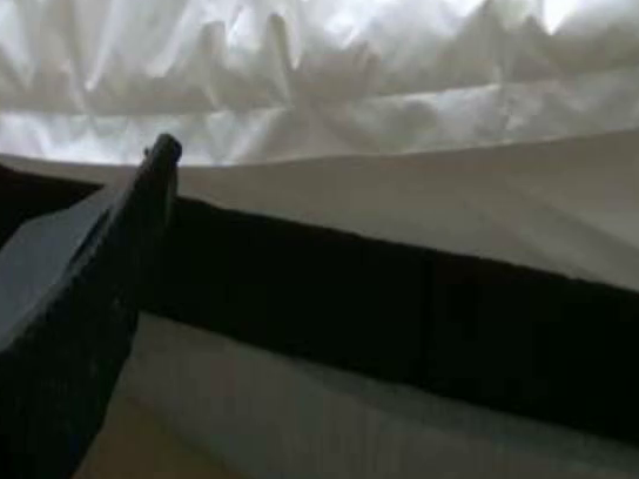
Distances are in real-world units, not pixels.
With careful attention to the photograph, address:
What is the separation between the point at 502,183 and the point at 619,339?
0.174m

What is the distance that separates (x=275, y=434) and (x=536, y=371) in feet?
0.993

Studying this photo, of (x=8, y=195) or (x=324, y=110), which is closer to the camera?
(x=324, y=110)

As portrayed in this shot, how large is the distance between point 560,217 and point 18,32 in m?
0.536

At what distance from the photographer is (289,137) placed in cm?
50.7

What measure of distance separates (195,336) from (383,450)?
0.250 m

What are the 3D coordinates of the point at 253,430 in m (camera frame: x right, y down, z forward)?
(-0.075, 0.169, 0.713)

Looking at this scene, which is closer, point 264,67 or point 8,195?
point 264,67

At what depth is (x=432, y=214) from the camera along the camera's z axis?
1.721ft

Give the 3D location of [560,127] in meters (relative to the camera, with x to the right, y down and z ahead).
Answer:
(0.189, -0.065, 0.430)

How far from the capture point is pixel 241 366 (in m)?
0.694

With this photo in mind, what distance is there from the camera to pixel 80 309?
0.090 m

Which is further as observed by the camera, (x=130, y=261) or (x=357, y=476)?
(x=357, y=476)

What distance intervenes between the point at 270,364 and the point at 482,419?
0.779ft

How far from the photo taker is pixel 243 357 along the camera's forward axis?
689 mm

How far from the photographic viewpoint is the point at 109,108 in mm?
566

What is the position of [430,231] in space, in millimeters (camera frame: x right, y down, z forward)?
(106, -5, 539)

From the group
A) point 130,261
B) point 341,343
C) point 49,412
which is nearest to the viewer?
point 49,412

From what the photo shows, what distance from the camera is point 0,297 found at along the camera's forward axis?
0.280 ft

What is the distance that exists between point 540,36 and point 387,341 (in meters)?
0.292

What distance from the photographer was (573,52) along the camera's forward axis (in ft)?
1.368

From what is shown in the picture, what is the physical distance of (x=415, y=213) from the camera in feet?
1.732

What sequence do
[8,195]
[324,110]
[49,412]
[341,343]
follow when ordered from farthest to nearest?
[8,195]
[341,343]
[324,110]
[49,412]
